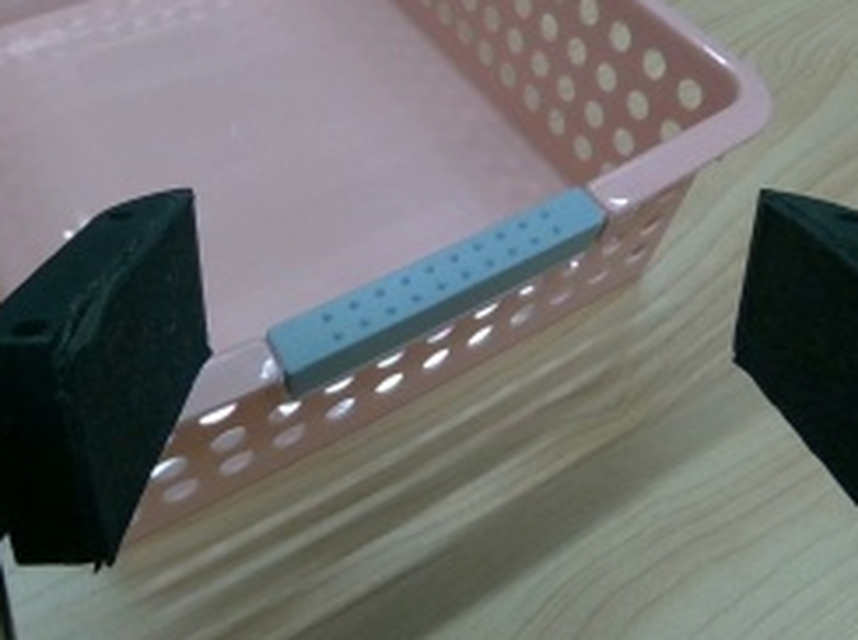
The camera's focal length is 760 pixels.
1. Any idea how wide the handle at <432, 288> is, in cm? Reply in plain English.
For the handle at <432, 288>, the width is 1.4 centimeters.
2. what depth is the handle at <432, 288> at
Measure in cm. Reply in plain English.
The distance between the lens and the handle at <432, 288> is 15.6 centimeters.
